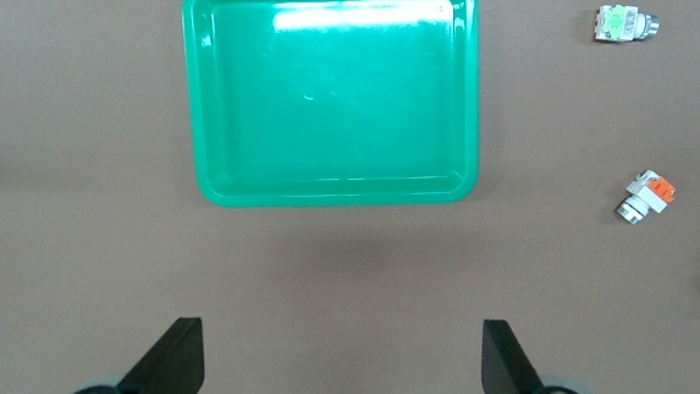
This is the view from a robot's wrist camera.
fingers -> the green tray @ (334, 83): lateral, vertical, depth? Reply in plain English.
Move 3.8 centimeters left, 10.7 centimeters up and 41.3 centimeters forward.
